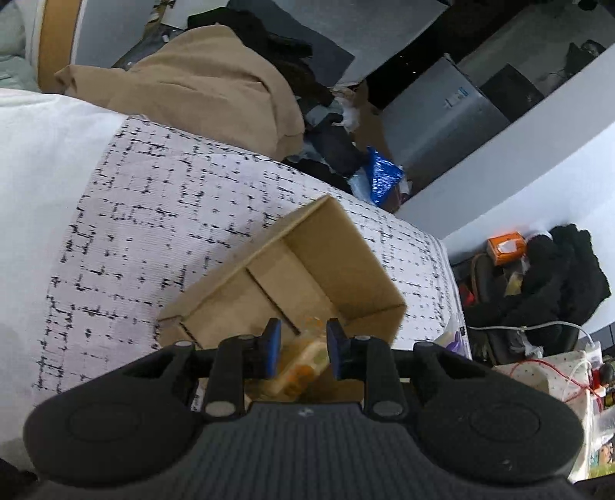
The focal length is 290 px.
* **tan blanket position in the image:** 200,88
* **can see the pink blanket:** NO
